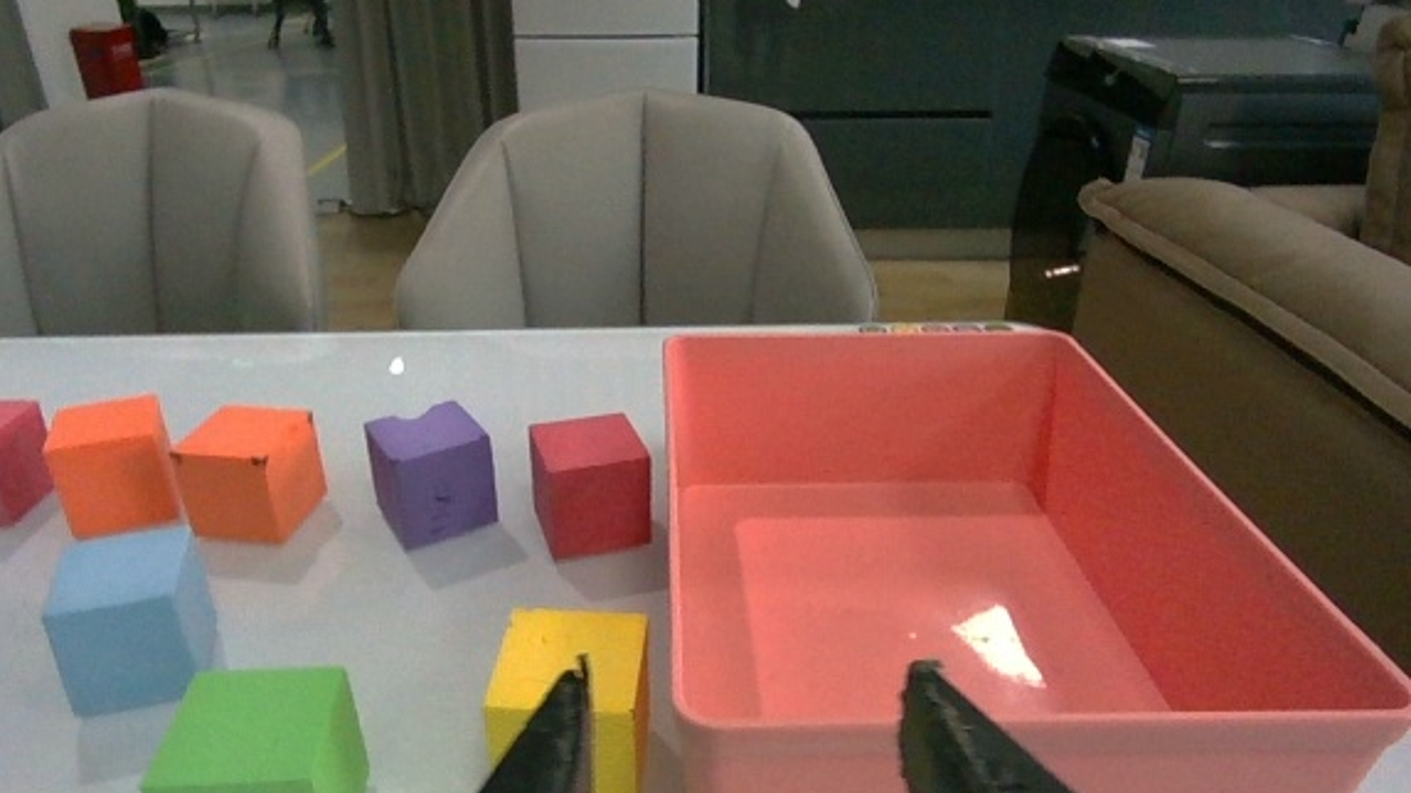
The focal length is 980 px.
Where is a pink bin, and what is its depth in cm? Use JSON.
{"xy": [959, 498], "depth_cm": 61.3}
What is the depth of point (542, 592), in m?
0.55
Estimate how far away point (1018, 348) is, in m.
0.59
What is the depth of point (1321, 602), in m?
0.36
